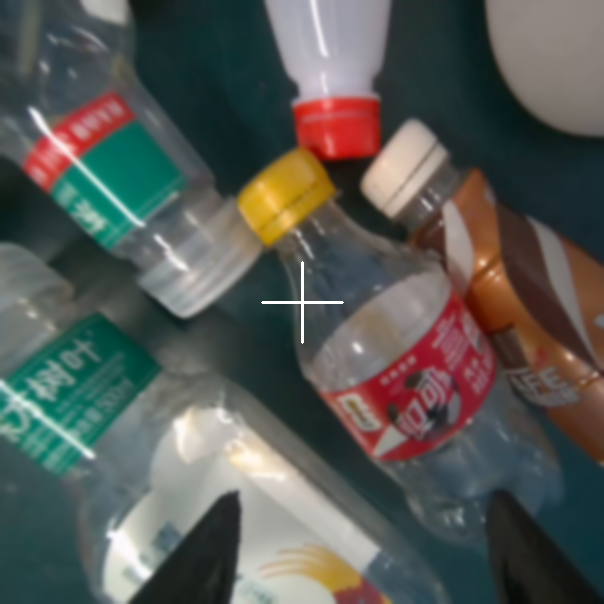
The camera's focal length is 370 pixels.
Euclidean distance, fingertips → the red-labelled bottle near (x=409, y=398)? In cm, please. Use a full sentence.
Right now, the red-labelled bottle near (x=409, y=398) is 3.4 centimeters from the gripper tips.

